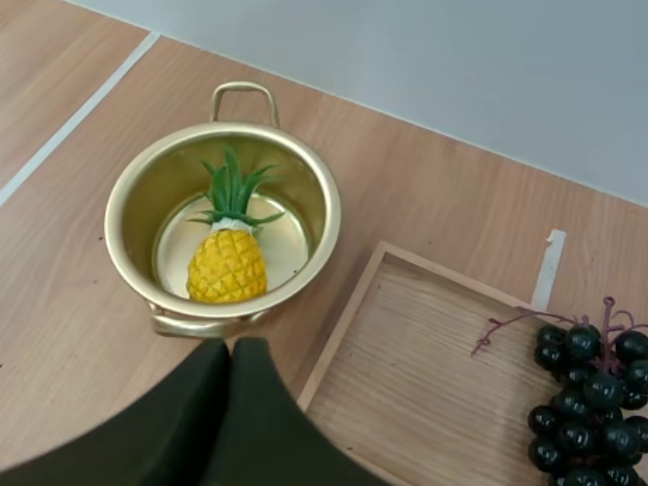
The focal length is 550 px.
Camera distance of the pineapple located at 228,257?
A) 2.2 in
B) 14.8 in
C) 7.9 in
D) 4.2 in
B
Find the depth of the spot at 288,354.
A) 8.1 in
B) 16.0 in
B
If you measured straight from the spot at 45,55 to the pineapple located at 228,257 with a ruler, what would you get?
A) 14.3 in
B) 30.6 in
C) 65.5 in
A
